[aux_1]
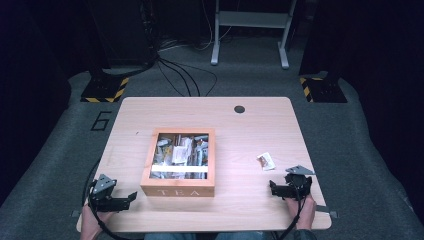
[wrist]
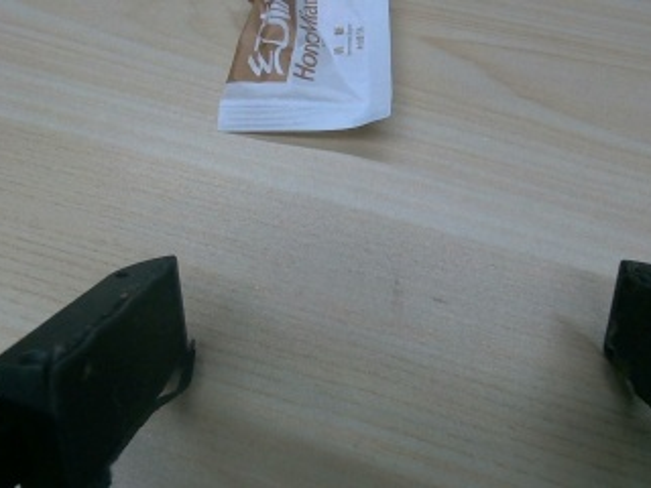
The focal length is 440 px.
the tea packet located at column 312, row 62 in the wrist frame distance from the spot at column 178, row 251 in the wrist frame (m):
0.066
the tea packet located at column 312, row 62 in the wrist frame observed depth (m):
0.130
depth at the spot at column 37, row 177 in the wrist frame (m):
0.127
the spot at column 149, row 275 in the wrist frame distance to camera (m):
0.076
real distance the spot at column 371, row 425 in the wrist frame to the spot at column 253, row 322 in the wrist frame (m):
0.036
